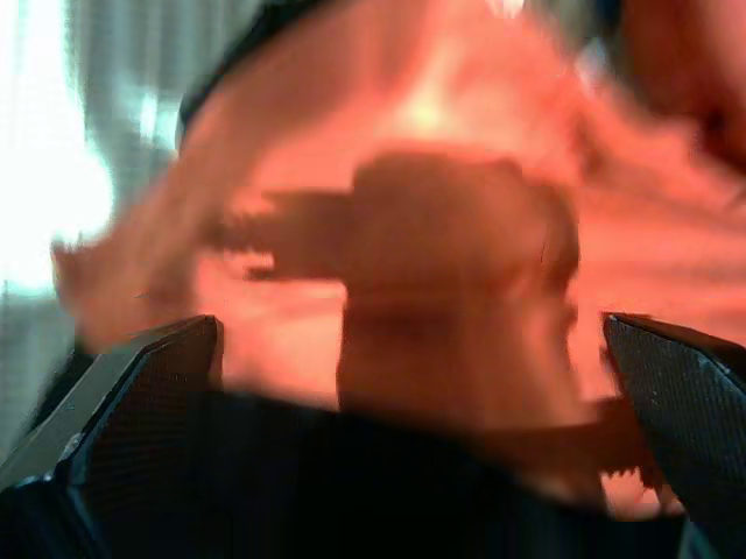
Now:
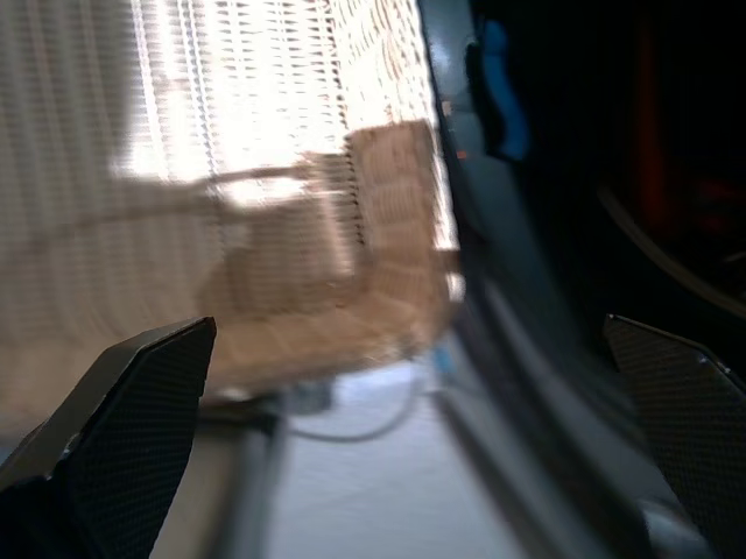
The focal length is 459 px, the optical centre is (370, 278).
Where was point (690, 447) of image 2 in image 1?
on the gripper
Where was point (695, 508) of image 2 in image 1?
on the gripper
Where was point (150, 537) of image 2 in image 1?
on the gripper
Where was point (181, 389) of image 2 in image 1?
on the gripper
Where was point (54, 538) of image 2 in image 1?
on the gripper
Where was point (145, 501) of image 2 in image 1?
on the gripper
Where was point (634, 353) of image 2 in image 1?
on the gripper
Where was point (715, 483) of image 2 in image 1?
on the gripper
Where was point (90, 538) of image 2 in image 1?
on the gripper
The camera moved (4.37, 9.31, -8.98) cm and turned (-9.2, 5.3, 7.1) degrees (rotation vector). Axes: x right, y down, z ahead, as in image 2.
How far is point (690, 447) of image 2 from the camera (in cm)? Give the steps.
Same point in image 1: it moves with the camera, so can't triangulate
Depth ≈ 8.4 cm
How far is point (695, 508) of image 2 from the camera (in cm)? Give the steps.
Same point in image 1: it moves with the camera, so can't triangulate
Depth ≈ 8.5 cm
